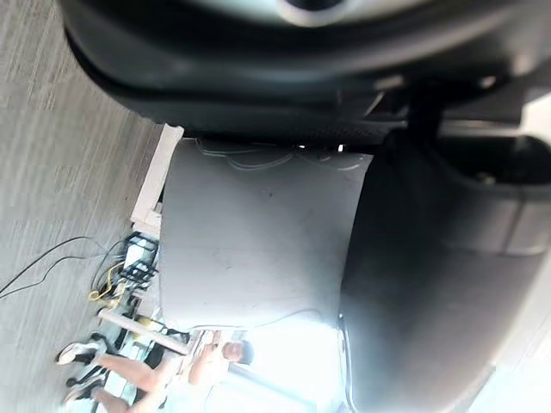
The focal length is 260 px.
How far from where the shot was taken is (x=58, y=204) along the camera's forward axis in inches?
43.42

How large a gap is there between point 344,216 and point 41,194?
136.2cm

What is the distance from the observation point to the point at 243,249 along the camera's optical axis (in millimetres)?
75

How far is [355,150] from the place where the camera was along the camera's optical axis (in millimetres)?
85

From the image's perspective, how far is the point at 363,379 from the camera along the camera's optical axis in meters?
0.066

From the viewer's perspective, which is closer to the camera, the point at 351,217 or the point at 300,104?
the point at 300,104

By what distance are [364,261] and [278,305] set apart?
0.100 ft

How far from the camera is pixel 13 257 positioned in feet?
3.246

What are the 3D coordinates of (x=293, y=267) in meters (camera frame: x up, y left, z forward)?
(-0.014, -0.001, 0.074)

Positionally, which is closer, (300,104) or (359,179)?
(300,104)

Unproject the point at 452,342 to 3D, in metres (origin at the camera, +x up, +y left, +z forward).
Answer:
(-0.025, -0.033, 0.053)

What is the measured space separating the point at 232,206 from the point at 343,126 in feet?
0.122

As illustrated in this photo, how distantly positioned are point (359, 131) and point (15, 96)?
117.1 centimetres

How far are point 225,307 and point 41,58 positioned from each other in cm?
118.2

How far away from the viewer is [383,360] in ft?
0.197

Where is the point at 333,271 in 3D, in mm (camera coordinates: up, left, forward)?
(-15, -13, 74)

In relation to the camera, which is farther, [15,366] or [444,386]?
[15,366]

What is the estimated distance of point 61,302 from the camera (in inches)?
54.02

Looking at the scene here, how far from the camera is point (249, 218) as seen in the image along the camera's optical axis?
0.075 m

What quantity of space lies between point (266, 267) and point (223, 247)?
1.4 centimetres

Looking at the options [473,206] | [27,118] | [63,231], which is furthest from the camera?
[63,231]

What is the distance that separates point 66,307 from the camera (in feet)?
4.724

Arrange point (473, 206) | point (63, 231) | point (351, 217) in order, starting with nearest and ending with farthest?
point (473, 206) → point (351, 217) → point (63, 231)
